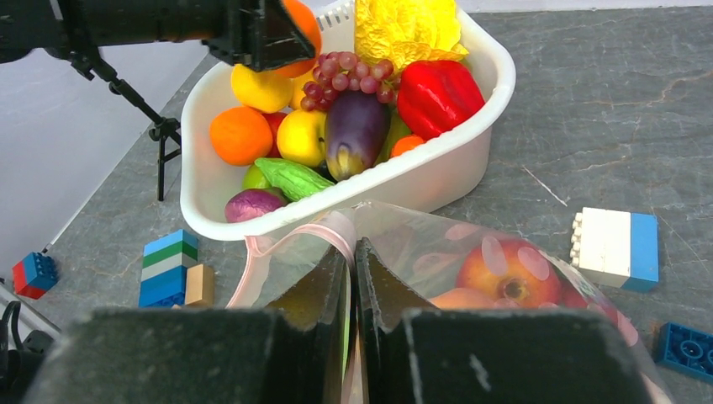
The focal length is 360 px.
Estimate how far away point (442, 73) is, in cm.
33.9
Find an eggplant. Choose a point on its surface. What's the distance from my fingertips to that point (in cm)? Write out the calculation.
Where the fingertips would meet: pixel (350, 244), depth ≈ 15.0 cm
Eggplant: pixel (354, 126), depth ≈ 37.8 cm
Ahead = object depth - fingertip depth = 37.8 - 15.0 = 22.8 cm
Right of the fingertips ≈ 0.1 cm
Down from the fingertips ≈ -9.6 cm
Straight-line distance = √(ahead² + right² + down²) = √(22.8² + 0.1² + (-9.6)²) = 24.7 cm
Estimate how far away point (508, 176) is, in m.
0.425
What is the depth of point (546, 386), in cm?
2.9
